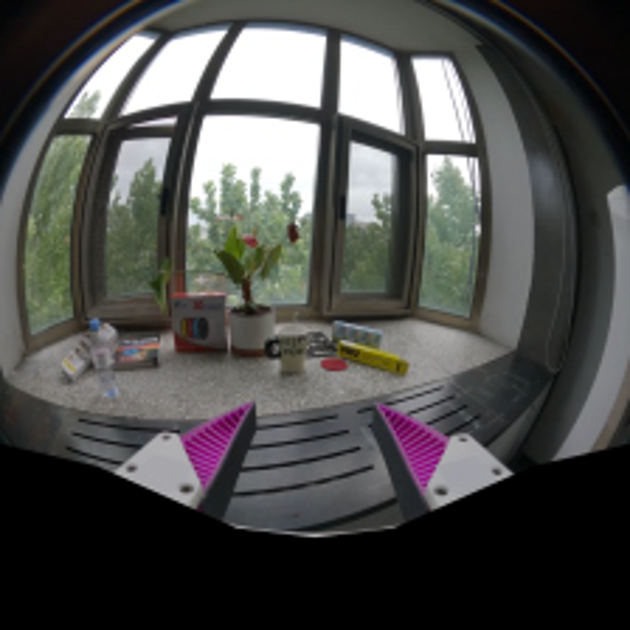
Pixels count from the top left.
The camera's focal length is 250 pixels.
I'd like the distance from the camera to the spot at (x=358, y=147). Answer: 1.121 meters.
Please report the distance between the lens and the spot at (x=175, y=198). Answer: The depth is 0.850 meters.
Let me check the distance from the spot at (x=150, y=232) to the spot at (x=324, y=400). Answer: They're about 1.038 meters apart.
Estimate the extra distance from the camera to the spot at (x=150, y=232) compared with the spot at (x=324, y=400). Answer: Something like 0.293 meters.
